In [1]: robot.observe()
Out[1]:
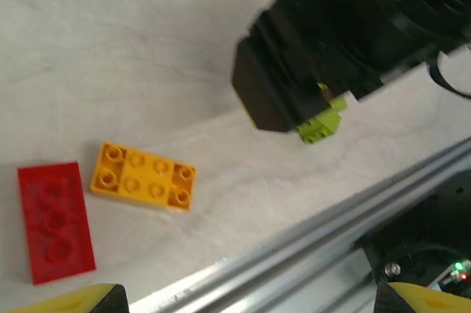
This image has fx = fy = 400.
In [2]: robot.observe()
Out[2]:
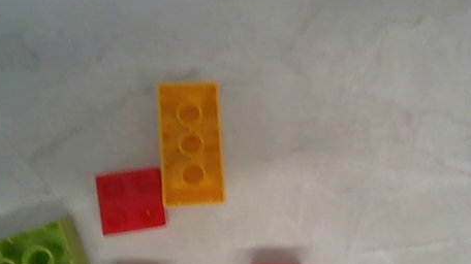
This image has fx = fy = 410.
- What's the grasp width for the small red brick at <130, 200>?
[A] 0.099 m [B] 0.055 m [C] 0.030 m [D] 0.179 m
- [C] 0.030 m
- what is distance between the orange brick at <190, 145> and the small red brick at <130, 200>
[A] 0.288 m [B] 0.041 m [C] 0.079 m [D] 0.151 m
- [B] 0.041 m
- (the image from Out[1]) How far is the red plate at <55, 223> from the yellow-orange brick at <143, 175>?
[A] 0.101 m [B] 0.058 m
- [B] 0.058 m
